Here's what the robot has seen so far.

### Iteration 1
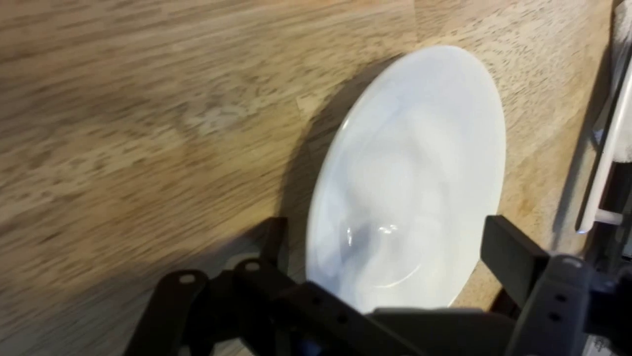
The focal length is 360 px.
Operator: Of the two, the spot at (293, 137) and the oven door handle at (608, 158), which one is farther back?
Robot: I'd go with the oven door handle at (608, 158).
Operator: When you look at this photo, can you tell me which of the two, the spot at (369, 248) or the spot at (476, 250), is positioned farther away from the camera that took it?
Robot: My answer is the spot at (476, 250).
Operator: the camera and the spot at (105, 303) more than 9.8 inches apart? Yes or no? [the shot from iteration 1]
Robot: No

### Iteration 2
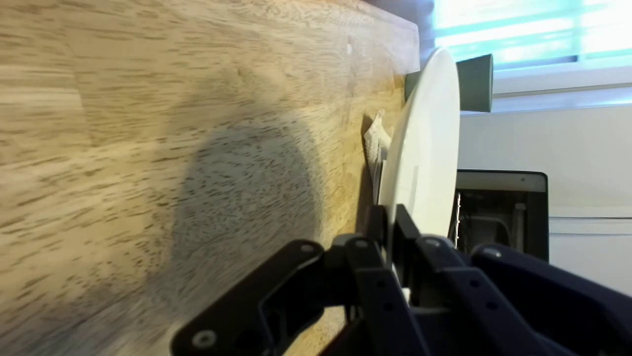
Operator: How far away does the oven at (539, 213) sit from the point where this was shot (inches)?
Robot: It's about 20 inches away.

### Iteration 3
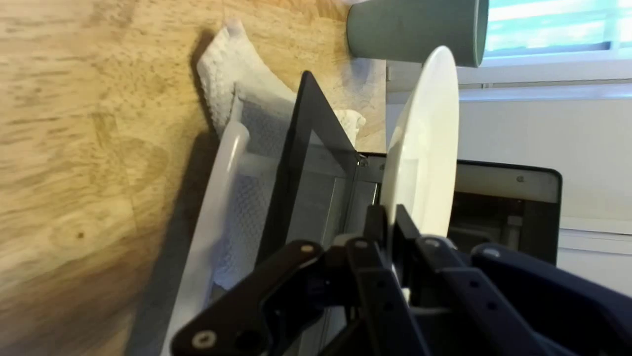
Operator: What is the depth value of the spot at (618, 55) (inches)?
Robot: 62 inches, roughly.
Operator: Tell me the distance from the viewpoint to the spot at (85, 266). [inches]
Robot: Around 7 inches.

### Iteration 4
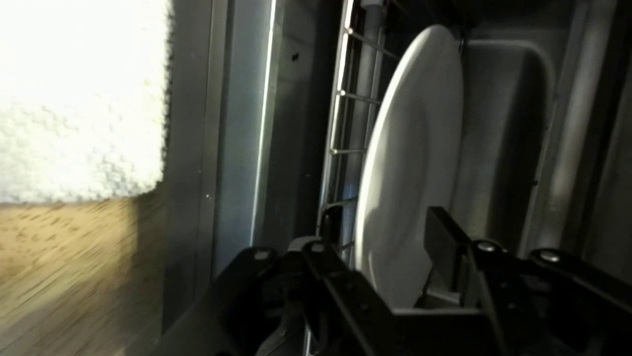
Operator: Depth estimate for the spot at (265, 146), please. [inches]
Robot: 7 inches from the camera.
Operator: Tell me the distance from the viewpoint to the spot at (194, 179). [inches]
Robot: Close to 7 inches.
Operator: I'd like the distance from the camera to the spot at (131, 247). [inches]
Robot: It's roughly 7 inches from the lens.

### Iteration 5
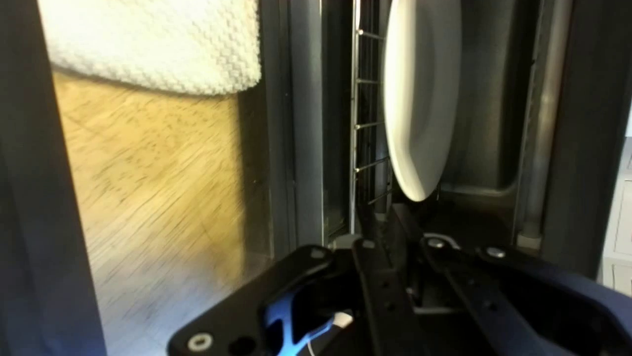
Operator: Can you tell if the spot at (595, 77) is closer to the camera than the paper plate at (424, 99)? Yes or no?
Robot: Yes
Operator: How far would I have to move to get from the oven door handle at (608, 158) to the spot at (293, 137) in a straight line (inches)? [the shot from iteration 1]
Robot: Approximately 15 inches.
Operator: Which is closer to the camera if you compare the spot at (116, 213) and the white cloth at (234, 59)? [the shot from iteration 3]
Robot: The spot at (116, 213), I think.

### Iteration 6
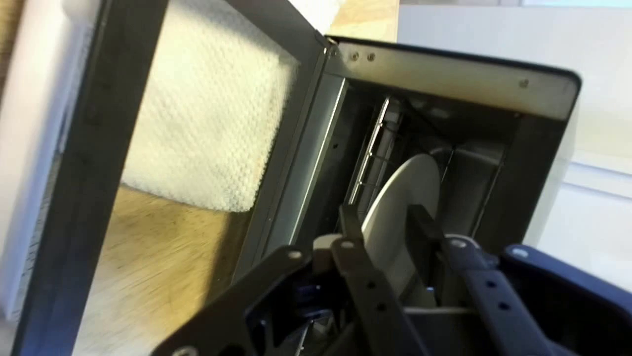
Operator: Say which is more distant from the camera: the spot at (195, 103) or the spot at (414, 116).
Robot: The spot at (414, 116) is the farther one.
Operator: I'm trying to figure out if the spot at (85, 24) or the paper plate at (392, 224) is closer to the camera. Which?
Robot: The spot at (85, 24) is closer to the camera.
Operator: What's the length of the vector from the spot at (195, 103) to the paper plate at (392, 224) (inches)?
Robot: Looks like 8 inches.
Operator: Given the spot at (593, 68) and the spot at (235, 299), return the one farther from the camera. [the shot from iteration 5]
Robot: It would be the spot at (593, 68).
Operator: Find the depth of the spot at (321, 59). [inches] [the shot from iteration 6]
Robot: Maybe 12 inches.
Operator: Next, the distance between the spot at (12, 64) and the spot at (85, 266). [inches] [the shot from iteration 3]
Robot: Roughly 4 inches in a straight line.
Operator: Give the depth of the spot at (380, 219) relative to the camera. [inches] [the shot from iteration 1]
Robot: Looks like 8 inches.
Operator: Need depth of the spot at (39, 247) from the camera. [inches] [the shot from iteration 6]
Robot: Approximately 6 inches.
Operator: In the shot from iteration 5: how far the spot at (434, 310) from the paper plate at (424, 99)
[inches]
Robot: The distance is about 8 inches.
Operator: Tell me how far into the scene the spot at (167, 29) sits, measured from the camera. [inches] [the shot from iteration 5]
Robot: The depth is 7 inches.
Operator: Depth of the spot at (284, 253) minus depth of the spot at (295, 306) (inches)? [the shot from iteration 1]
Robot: Roughly 2 inches.
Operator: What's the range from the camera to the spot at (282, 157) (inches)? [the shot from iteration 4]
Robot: Close to 9 inches.
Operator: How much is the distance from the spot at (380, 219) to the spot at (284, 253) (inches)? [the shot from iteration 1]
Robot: Approximately 3 inches.
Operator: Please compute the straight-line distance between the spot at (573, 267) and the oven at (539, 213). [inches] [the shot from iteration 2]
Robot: My estimate is 42 inches.
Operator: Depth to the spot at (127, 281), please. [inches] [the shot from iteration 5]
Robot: I'd estimate 7 inches.
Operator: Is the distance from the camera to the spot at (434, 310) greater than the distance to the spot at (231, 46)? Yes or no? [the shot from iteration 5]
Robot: No
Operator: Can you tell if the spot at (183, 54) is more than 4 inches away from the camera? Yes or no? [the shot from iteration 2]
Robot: Yes
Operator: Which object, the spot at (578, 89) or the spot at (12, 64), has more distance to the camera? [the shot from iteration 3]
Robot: The spot at (578, 89).
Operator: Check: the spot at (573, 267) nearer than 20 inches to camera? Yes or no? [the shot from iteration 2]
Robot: No
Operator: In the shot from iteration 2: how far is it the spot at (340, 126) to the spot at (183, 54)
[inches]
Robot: Estimated: 8 inches.
